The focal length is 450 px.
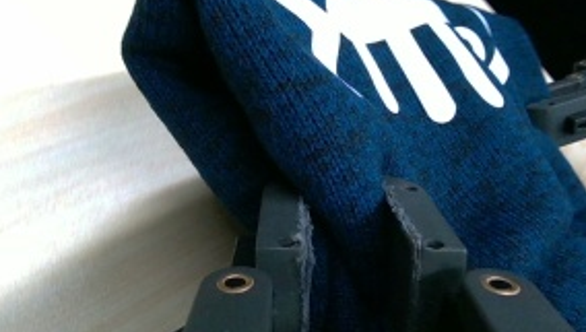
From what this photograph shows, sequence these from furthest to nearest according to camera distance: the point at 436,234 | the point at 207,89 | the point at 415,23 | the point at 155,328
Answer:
the point at 415,23, the point at 155,328, the point at 207,89, the point at 436,234

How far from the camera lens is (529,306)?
2.51 inches

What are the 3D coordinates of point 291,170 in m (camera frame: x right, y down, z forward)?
(0.000, 0.001, 0.092)

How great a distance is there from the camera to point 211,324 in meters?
0.061

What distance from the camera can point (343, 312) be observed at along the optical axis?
3.66 inches

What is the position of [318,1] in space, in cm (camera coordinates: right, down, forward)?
(0.7, -4.6, 12.6)

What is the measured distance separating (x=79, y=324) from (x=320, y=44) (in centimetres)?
10.0

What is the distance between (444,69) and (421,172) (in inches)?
1.82

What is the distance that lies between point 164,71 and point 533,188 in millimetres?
119

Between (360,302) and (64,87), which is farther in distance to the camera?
(64,87)

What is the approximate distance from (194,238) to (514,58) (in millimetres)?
176

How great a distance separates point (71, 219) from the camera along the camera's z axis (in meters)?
0.137

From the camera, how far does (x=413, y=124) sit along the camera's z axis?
135 millimetres

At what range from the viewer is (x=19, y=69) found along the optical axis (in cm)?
15.6

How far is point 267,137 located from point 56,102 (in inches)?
3.97

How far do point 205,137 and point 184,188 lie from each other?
0.064 metres

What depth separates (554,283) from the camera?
5.23 inches

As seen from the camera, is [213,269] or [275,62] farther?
[213,269]

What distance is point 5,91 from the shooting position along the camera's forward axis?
14.9 centimetres

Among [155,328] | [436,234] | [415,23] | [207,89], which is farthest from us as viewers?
[415,23]

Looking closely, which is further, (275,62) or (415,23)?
(415,23)

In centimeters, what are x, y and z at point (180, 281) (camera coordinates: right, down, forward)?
(-3.6, 3.7, 14.4)

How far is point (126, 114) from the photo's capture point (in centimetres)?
16.8
